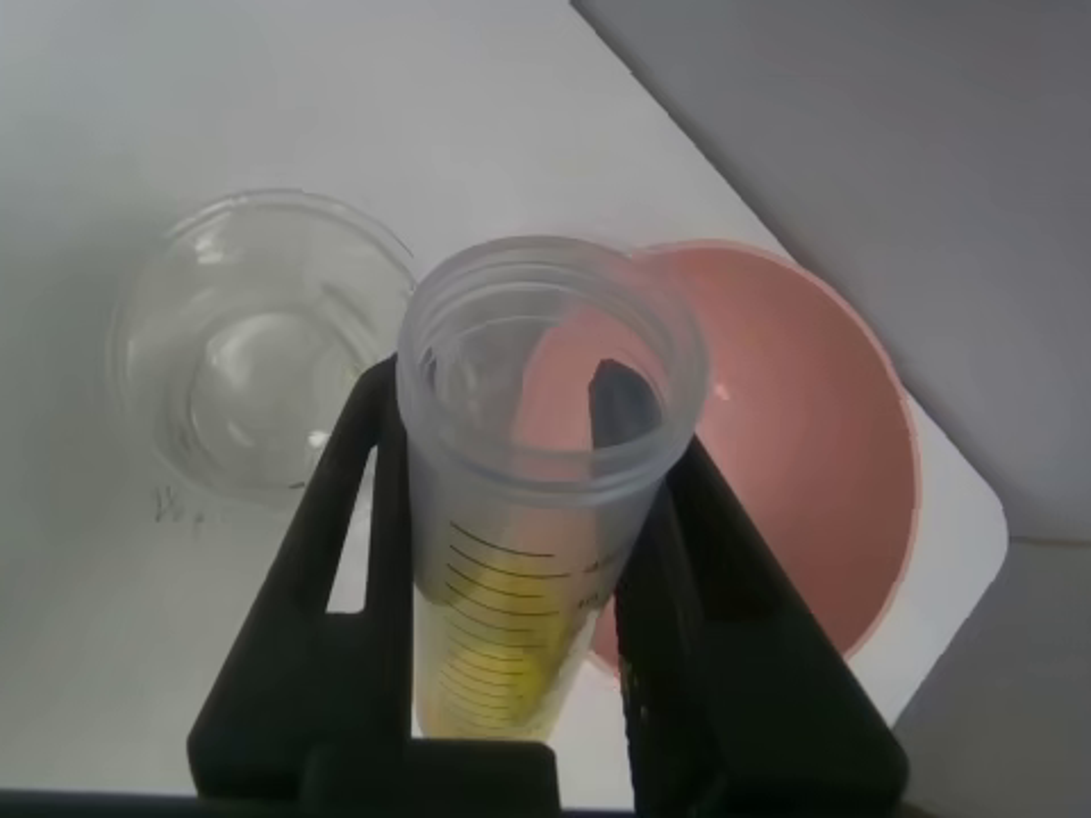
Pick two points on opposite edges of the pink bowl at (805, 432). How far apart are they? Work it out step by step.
Real size ≈ 13.0 cm
Edge pixels: (695, 244), (904, 569)
Size in the image = sqrt((904 - 695)^2 + (569 - 244)^2) = 386 px
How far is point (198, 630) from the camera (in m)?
0.261
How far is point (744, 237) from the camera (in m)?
0.329
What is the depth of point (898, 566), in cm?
24.6
